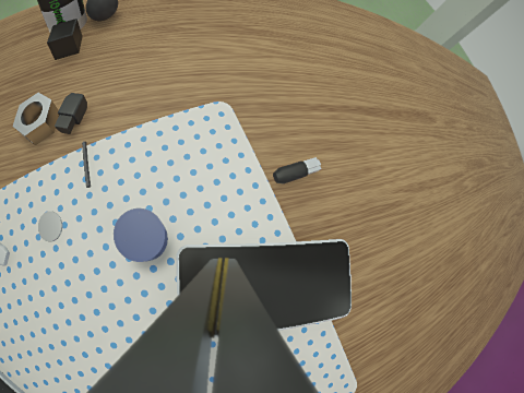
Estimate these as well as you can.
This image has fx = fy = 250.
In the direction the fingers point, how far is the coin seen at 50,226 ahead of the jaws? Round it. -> About 6 centimeters.
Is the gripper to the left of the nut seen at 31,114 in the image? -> no
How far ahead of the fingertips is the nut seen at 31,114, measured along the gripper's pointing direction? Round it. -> Still 10 centimeters.
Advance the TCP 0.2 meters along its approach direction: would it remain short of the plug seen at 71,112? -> no
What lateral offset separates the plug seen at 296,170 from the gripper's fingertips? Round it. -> I'd say 5 centimeters right.
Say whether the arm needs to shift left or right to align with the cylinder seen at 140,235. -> Easy: left.
